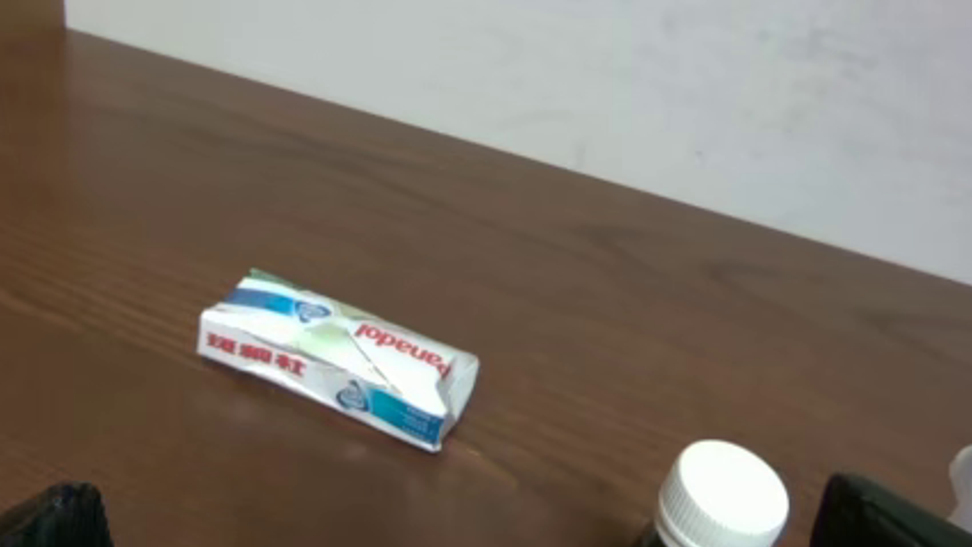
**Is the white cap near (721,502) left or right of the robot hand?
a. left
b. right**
b. right

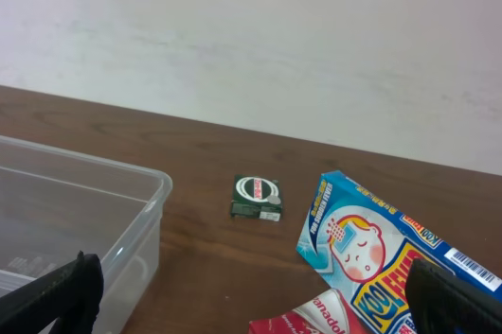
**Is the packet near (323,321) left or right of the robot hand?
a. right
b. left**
a. right

